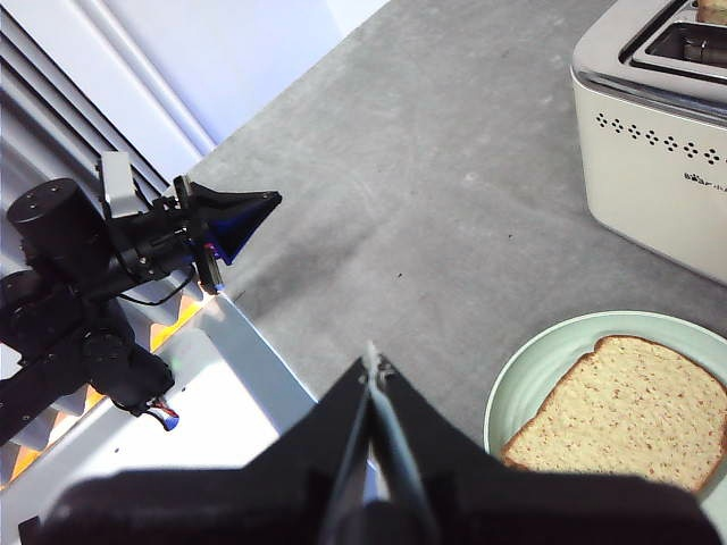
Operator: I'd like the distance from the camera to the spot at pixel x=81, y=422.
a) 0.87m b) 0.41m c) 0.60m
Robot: c)
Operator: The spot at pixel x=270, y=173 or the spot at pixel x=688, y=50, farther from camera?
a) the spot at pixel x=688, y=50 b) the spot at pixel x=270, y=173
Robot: b)
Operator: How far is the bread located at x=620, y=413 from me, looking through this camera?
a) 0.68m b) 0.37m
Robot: b)
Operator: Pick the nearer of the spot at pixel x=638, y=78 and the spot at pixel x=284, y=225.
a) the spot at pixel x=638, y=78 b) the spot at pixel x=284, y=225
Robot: a)
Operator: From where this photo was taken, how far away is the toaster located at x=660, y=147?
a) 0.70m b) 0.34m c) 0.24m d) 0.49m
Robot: b)
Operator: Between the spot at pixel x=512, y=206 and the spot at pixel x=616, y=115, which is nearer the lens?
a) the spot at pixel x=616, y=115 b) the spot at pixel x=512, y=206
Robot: a)
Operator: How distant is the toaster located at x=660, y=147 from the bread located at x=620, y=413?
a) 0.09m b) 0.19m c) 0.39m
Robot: b)
